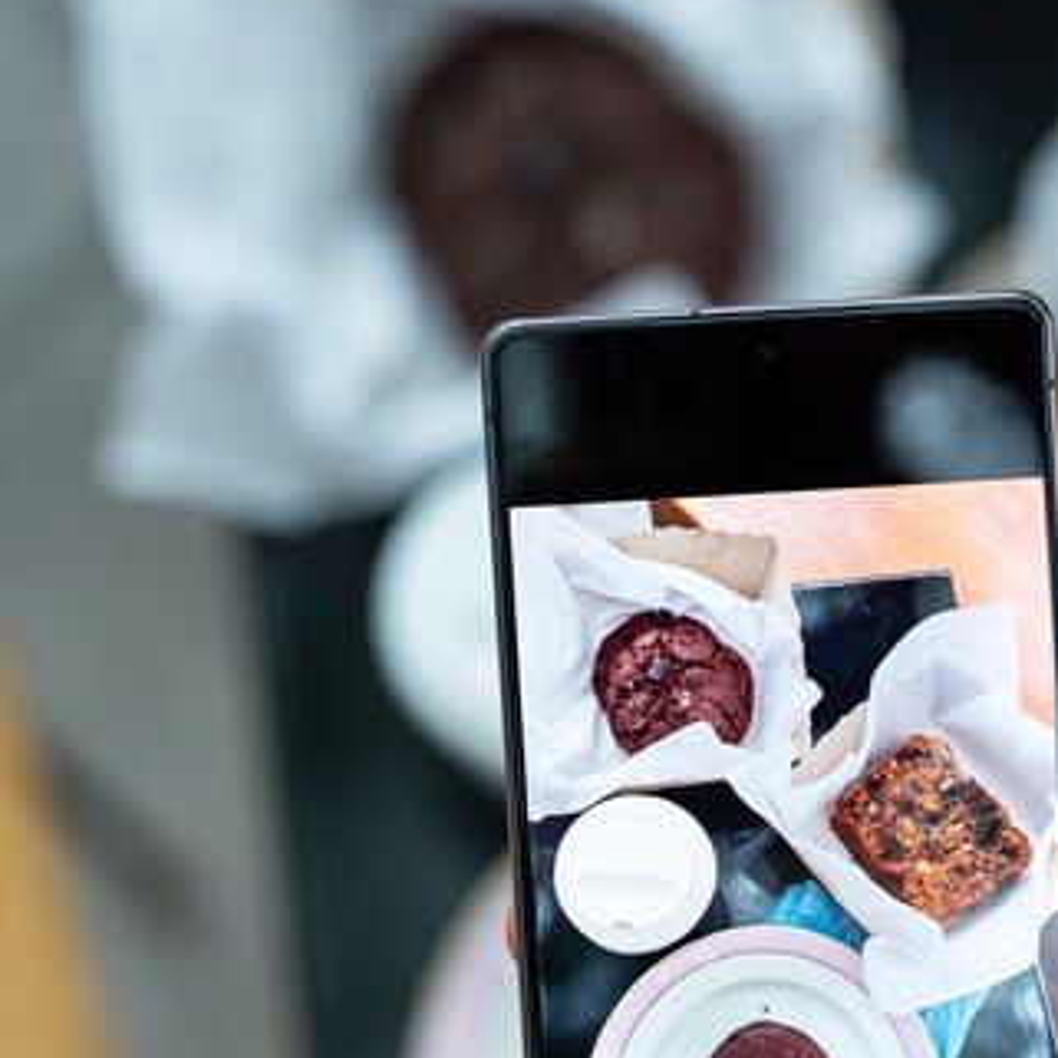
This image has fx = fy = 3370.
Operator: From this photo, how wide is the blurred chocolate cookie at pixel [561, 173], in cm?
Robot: Somewhere near 7.9 centimetres.
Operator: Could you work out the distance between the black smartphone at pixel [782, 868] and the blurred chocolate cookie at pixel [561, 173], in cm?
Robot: Estimated: 30.1 centimetres.
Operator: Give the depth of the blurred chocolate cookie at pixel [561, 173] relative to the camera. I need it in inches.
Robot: That's 28.9 inches.
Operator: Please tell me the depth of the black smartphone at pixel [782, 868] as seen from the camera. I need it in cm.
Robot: It's 47.9 centimetres away.
